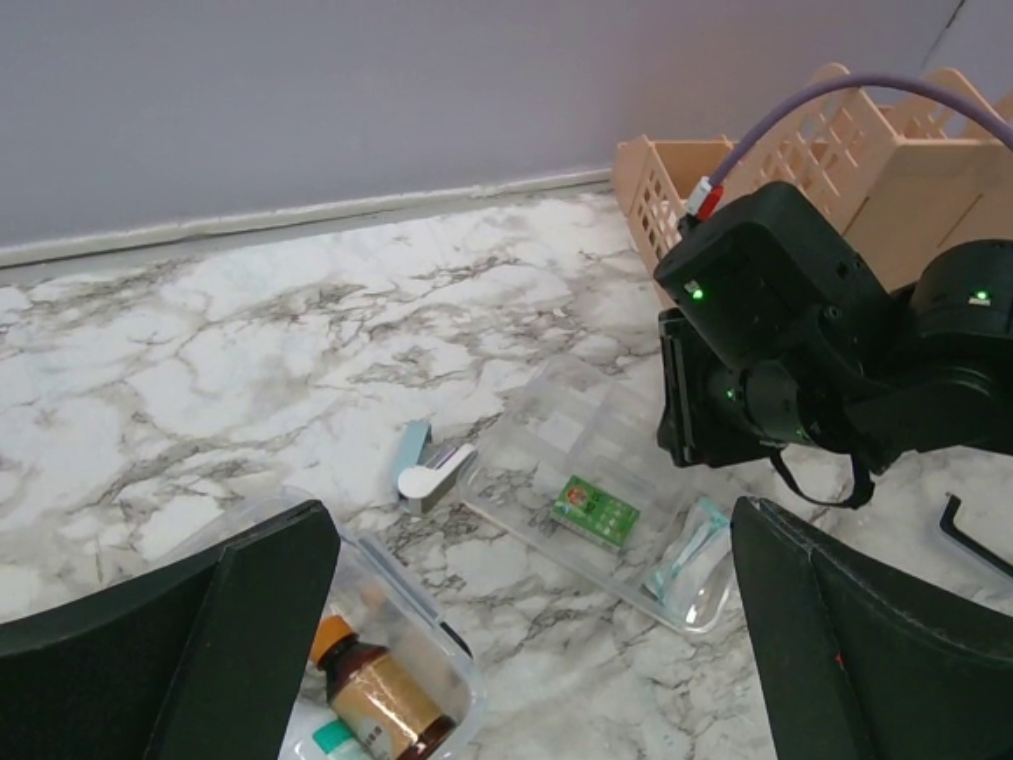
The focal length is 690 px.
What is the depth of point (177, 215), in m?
0.587
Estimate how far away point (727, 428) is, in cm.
41.1
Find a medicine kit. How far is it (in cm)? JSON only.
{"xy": [406, 650], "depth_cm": 39.3}
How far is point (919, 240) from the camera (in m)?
0.419
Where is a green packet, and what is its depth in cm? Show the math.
Location: (596, 511)
Edge pixels: (560, 495), (629, 532)
Size in the image = sqrt((629 - 560)^2 + (532 - 495)^2) = 78 px
Real size: about 5.5 cm
Distance = focal length * real size / size in the image = 690 * 5.5 / 78 = 48.7 cm
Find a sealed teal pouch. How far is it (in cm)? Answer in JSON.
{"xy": [690, 559], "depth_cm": 48.9}
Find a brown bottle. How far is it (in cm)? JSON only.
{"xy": [388, 703], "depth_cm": 37.4}
